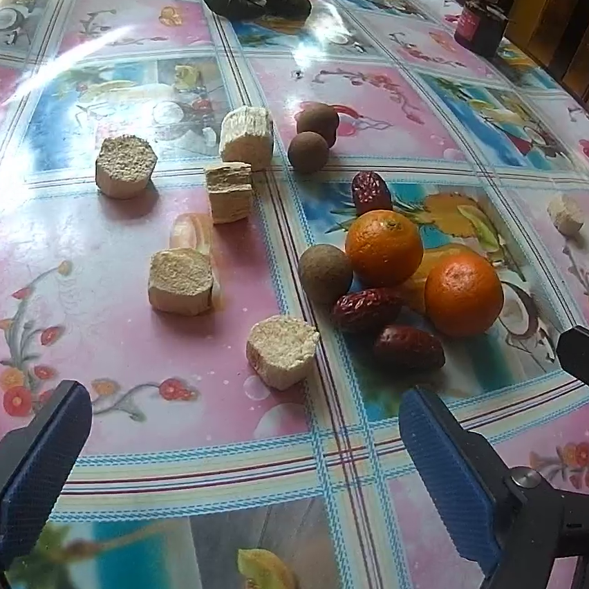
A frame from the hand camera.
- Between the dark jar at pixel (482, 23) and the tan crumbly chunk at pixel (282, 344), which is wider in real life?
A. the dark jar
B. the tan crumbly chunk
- A
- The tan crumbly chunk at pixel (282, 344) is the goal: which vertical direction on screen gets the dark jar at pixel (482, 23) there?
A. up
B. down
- B
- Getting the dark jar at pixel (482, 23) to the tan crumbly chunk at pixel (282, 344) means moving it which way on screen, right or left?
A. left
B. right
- A
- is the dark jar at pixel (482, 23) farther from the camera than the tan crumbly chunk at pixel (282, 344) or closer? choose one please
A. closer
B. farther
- B
